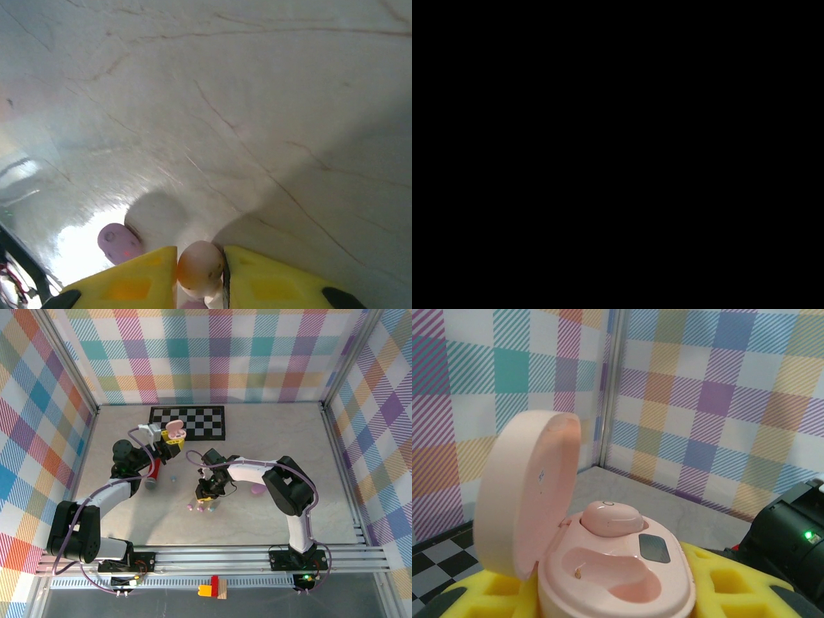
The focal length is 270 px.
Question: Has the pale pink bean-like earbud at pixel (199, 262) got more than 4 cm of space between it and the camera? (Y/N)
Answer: Y.

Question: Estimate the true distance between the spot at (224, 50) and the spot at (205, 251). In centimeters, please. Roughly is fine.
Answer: 6

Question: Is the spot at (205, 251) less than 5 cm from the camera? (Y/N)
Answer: N.

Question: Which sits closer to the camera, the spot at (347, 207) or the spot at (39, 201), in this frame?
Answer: spot at (347, 207)

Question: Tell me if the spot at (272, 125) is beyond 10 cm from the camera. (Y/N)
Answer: N.

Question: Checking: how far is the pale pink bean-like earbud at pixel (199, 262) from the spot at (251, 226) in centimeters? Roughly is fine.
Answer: 2

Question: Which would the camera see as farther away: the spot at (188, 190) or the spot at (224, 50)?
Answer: spot at (188, 190)

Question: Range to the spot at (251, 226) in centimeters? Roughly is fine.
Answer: 8

